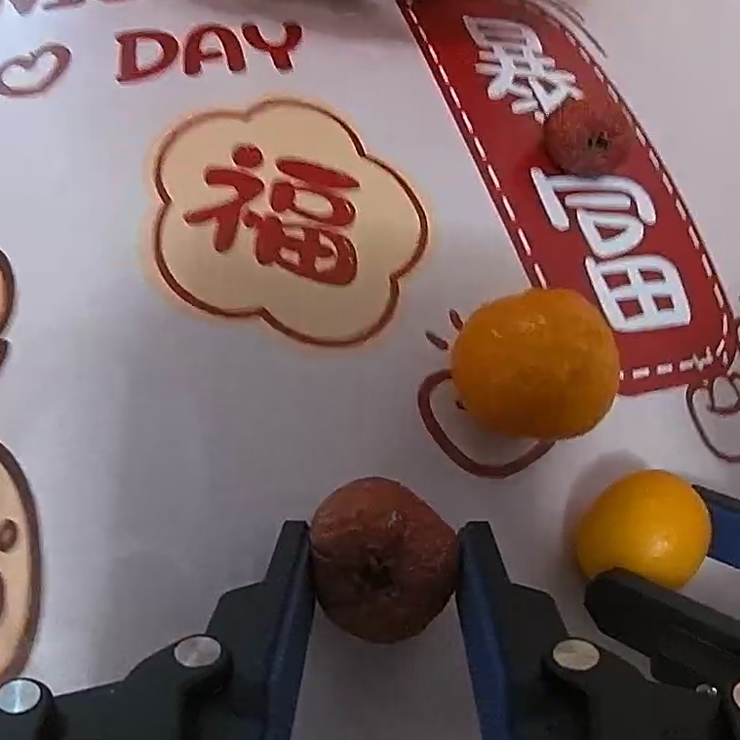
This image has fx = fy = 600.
The orange at (x=533, y=365) should sit in the middle of the final image. Adding canvas is not allowed, only trimming: which side, left or right?
left
To switch this shot from landscape to portrait, suppose you rotate it a quarter turn to the right, clockwise. Would the wrinkled brown fruit at (x=381, y=549) then sit above or below the orange at (x=533, y=365)?
above
